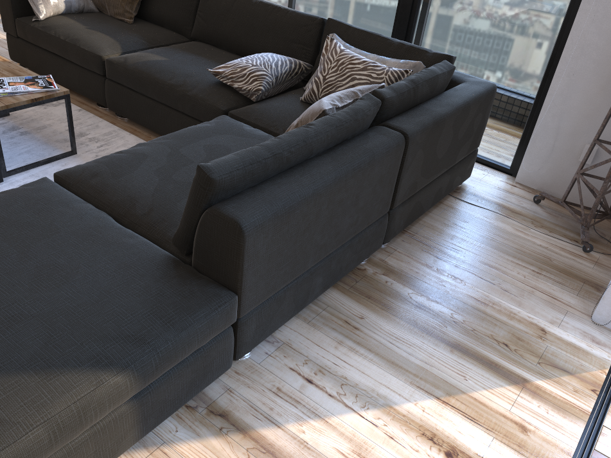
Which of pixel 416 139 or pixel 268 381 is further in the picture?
pixel 416 139

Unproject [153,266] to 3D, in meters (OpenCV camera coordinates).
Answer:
(-0.46, 0.12, 1.74)

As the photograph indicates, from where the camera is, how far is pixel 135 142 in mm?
3192

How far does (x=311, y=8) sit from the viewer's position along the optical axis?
386cm

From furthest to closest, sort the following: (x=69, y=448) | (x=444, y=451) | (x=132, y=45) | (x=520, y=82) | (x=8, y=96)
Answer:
1. (x=132, y=45)
2. (x=520, y=82)
3. (x=8, y=96)
4. (x=444, y=451)
5. (x=69, y=448)

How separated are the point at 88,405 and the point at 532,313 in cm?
177

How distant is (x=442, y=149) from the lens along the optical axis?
267cm

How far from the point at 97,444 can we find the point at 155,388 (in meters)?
0.20

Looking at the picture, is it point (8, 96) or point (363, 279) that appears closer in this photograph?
point (363, 279)

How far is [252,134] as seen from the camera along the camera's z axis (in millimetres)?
2597

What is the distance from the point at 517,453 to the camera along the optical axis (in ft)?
5.77

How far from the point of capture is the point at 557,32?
301cm

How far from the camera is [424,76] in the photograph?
256 centimetres

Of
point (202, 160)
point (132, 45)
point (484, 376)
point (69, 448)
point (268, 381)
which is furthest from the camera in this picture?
point (132, 45)

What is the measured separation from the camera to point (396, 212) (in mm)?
2522

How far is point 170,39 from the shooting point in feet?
12.2

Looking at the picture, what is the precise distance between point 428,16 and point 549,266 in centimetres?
166

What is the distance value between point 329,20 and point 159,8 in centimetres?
132

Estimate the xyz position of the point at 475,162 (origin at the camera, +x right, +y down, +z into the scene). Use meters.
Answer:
(0.95, -0.37, 3.21)

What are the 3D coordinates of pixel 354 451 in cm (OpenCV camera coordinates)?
(15, 67, 170)

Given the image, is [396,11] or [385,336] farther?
[396,11]

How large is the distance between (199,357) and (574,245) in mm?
2044

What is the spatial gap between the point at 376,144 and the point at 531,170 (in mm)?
1534
